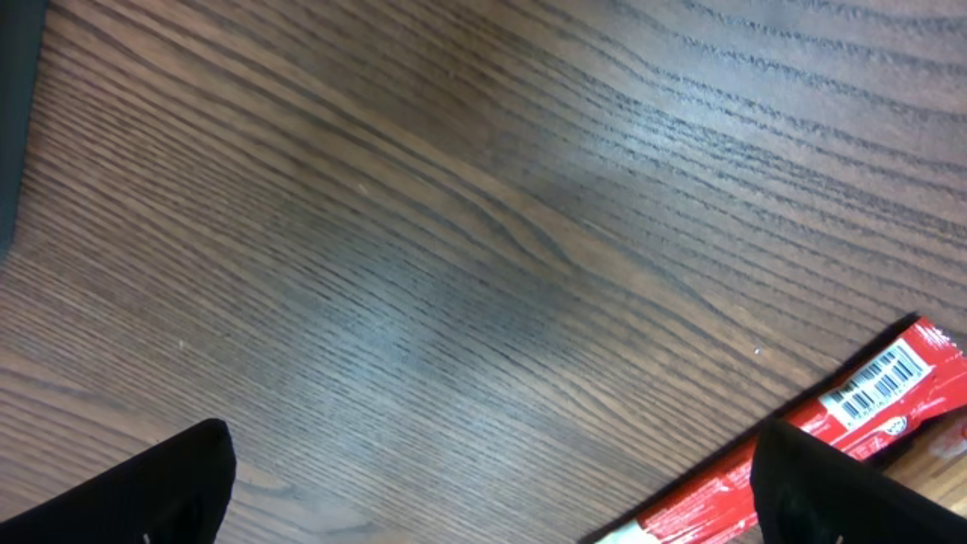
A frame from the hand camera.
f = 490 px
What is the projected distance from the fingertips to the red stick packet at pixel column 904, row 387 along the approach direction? about 6.2cm
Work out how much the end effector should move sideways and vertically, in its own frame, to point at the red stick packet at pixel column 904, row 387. right: 14.5cm; down: 3.6cm
